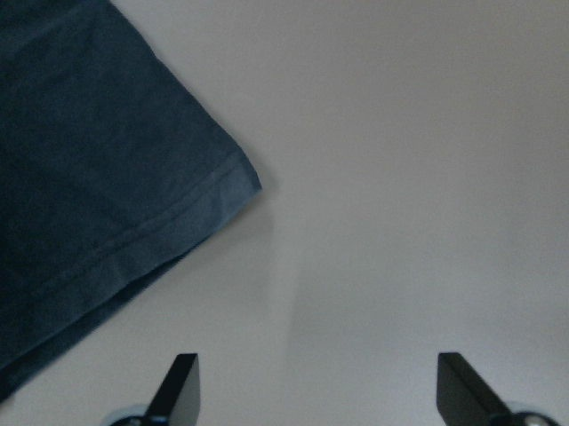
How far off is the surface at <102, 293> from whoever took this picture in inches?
7.5

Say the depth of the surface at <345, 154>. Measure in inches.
9.1

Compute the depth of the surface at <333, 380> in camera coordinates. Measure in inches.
7.8

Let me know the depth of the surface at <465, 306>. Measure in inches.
8.5

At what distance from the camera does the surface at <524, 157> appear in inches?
9.6

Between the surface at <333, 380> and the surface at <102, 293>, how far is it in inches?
4.6

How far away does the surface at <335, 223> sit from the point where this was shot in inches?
8.6

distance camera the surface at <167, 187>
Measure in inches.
8.0

